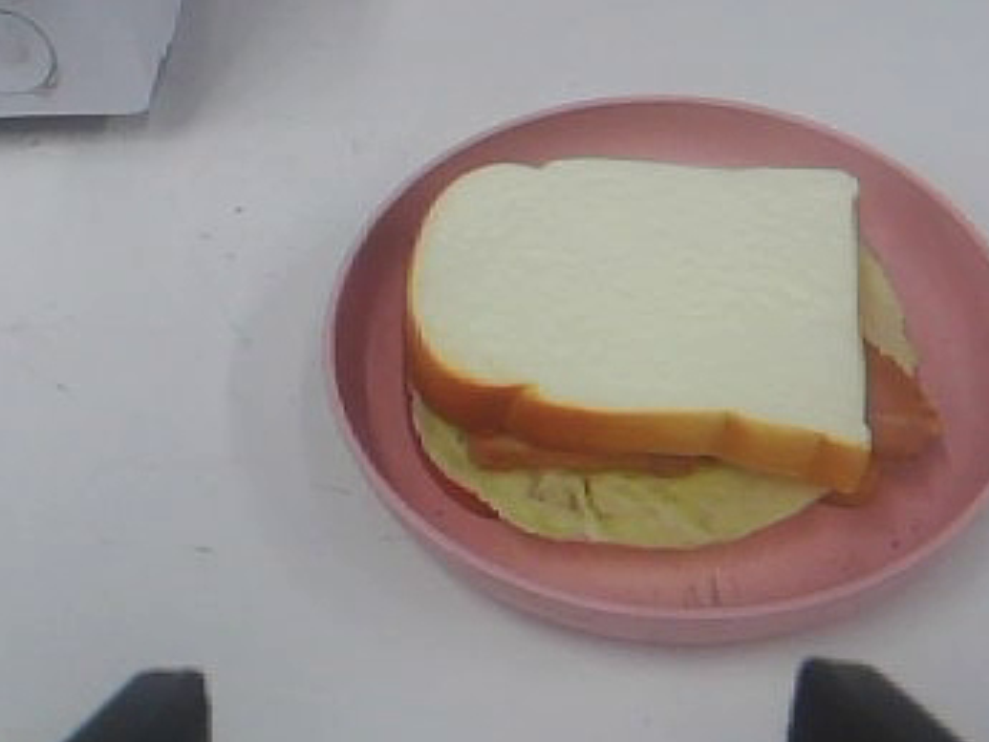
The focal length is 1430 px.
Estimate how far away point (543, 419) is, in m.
0.393
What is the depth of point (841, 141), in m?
0.476
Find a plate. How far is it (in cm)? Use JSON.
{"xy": [795, 574], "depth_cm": 40.6}
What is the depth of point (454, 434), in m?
0.412
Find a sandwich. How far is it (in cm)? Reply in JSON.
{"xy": [660, 353], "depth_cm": 39.6}
